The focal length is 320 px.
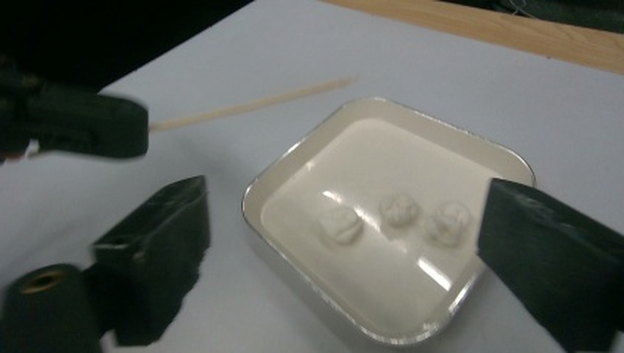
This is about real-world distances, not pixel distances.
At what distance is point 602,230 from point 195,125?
1.050 feet

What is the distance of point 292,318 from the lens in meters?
0.19

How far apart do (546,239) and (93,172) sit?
356 millimetres

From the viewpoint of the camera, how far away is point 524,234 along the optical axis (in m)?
0.08

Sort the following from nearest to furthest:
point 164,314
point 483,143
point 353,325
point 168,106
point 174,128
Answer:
point 164,314
point 353,325
point 483,143
point 174,128
point 168,106

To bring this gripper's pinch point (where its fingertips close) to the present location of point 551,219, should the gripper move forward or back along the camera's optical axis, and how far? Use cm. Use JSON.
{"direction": "back", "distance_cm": 4.3}

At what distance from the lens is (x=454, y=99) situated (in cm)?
27.5

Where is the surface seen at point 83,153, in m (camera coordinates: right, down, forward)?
(-0.093, -0.009, 0.130)

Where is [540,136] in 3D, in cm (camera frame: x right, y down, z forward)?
(16.9, -3.0, 23.4)

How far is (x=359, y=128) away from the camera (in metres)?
0.27

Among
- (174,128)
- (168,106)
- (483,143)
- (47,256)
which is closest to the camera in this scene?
(483,143)

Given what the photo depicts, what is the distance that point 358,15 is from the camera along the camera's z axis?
0.41 metres

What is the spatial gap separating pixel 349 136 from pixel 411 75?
0.10m

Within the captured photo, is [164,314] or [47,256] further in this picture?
[47,256]

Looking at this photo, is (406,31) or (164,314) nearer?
(164,314)

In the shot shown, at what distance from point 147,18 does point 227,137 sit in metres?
0.36

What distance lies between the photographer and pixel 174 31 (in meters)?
0.54

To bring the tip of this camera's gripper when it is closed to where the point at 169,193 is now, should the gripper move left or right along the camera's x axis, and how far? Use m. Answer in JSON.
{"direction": "left", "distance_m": 0.043}

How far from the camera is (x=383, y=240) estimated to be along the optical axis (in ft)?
0.67

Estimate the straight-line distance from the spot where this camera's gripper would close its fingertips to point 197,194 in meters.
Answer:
0.05

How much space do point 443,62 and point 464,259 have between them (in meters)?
0.21

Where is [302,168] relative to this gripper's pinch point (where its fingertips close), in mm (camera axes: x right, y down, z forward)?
(-16, -13, 143)

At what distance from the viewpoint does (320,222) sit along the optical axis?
0.727 ft

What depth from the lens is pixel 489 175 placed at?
218mm

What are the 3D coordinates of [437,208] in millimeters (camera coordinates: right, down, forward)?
(82, 21, 208)

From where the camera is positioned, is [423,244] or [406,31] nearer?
[423,244]

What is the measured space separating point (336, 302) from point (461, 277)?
0.07 meters
